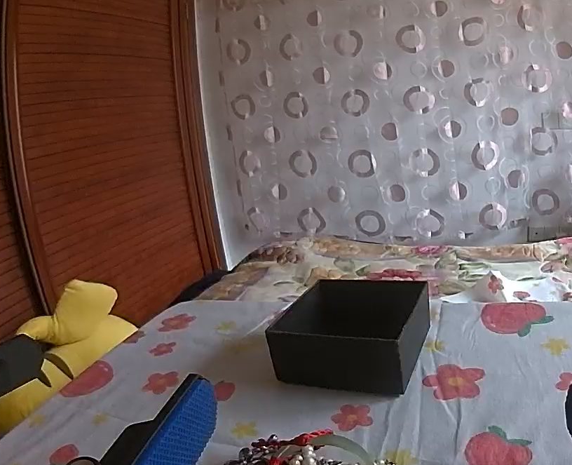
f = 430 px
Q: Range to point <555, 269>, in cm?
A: 110.1
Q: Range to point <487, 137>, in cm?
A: 193.0
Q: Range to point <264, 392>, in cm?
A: 38.7
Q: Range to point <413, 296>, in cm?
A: 42.8
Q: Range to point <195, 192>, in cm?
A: 151.7
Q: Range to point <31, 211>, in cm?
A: 87.3
